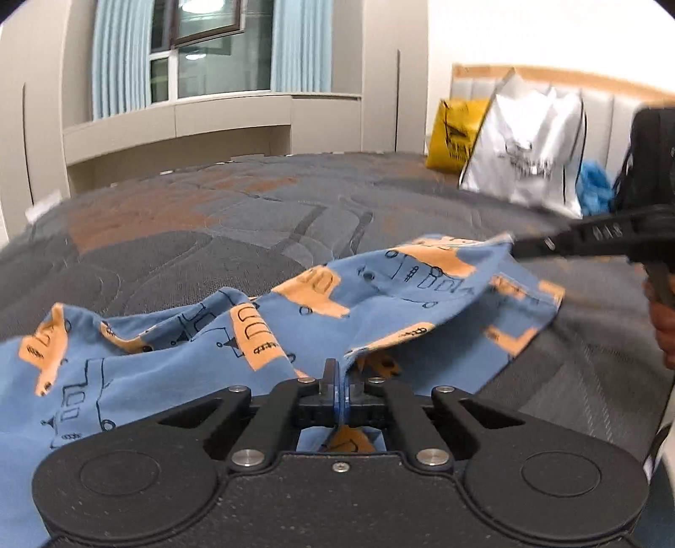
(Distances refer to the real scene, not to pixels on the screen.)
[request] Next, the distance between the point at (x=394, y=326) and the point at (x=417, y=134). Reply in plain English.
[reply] As the crow flies, the point at (x=394, y=326) to the point at (x=417, y=134) is 222.9 cm.
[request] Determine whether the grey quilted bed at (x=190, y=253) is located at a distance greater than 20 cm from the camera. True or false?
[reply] true
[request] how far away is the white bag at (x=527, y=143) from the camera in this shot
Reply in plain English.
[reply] The camera's distance to the white bag at (x=527, y=143) comes out to 56.9 cm.
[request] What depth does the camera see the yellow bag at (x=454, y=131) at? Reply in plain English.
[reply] The yellow bag at (x=454, y=131) sits 81.6 cm from the camera.
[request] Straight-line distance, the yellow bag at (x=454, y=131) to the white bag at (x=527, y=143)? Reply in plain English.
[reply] The distance separating the yellow bag at (x=454, y=131) and the white bag at (x=527, y=143) is roughly 29.9 cm.
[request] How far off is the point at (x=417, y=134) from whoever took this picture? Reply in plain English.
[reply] In this image, the depth of the point at (x=417, y=134) is roughly 202.7 cm.
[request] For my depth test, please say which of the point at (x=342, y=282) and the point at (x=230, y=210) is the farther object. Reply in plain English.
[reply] Between the point at (x=342, y=282) and the point at (x=230, y=210), the more distant from the lens is the point at (x=230, y=210).
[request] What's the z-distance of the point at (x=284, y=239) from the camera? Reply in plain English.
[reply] The range from the camera to the point at (x=284, y=239) is 40.0 cm.
